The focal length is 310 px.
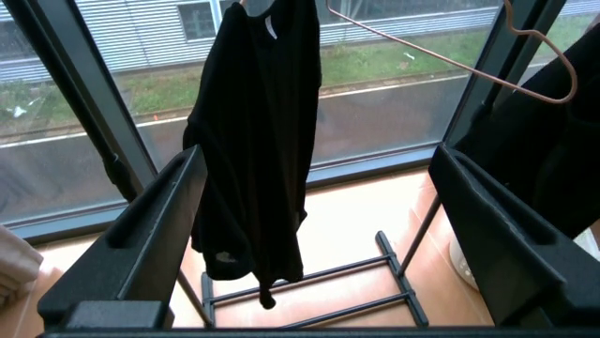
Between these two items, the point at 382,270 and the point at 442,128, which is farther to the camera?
the point at 442,128

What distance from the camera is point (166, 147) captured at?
51.47 inches

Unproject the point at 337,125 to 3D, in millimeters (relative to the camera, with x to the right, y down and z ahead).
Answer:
(186, -204, 1373)

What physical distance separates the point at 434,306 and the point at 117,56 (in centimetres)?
140.9

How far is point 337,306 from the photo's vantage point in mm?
1153

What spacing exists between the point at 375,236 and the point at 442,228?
30.7 cm

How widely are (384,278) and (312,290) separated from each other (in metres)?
0.293

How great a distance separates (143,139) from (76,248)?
622 millimetres

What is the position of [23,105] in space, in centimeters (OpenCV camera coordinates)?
(-88.3, -21.3, 98.3)

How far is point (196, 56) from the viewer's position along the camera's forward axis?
1.048 meters

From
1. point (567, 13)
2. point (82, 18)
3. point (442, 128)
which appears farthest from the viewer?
point (442, 128)

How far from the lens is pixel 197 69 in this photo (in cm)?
107.9

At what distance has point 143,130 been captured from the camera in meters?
1.210

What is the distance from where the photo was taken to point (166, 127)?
4.020 ft

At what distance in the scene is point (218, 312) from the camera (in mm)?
1156

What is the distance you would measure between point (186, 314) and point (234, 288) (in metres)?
0.202

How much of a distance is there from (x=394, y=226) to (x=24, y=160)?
151.5 centimetres

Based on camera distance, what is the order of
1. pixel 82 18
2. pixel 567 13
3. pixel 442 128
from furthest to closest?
pixel 442 128 → pixel 567 13 → pixel 82 18

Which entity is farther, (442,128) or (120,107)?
(442,128)

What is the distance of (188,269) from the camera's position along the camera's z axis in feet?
4.162

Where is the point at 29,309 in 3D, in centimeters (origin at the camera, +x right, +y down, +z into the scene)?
(-106.1, 55.0, 121.1)

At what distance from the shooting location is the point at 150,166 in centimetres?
128.4
